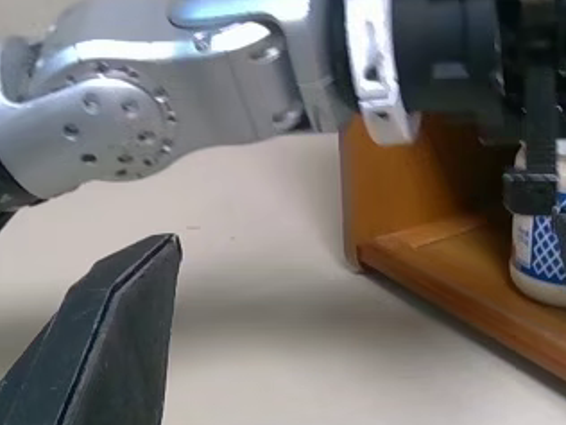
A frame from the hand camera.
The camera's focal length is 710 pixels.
Prompt: Estimate the distance that separates the spot at pixel (523,386) and the spot at pixel (565,402). Give it in millimeters.
Response: Around 19mm.

Prompt: Tell me whether the spot at pixel (108,153) is closer to the camera than the spot at pixel (56,323). Answer yes or no.
Response: No.

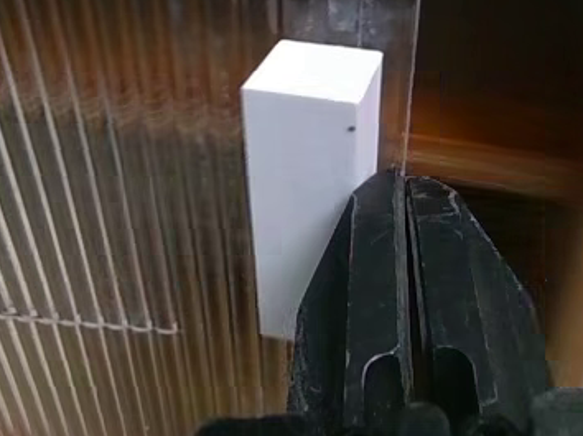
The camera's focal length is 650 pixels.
Prompt: Estimate the distance that separates the spot at pixel (297,55) and the white handle at (312,185). Give it in millimeters.
Response: Around 20mm.

Prompt: Tell me whether the spot at pixel (104,290) is closer to the camera than the spot at pixel (284,5). Answer yes or no.
Response: No.

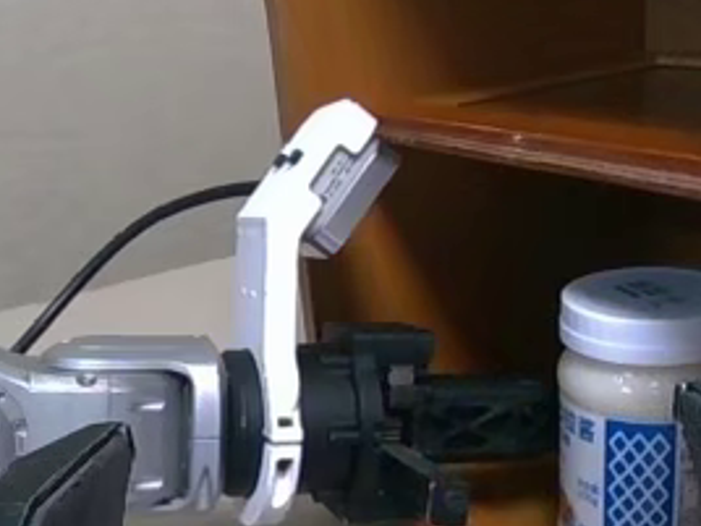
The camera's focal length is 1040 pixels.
Prompt: Estimate the distance that separates the spot at pixel (168,425) and the shelved bottle at (634,427). Give it in millimeters.
Response: Around 135mm.

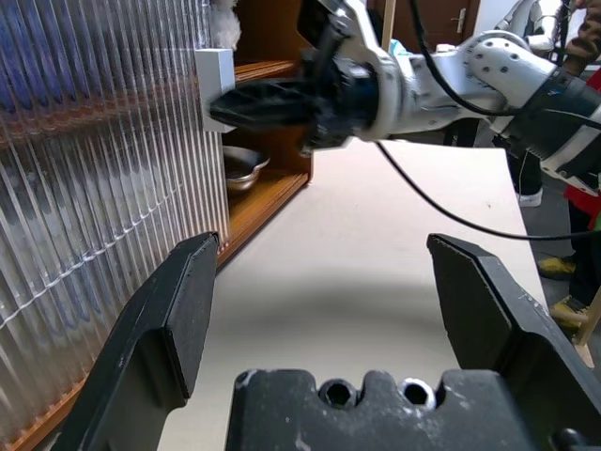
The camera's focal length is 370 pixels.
Prompt: Estimate the distance that separates the spot at pixel (410,364) and the spot at pixel (44,332). Give it in millimeters.
Response: Around 224mm.

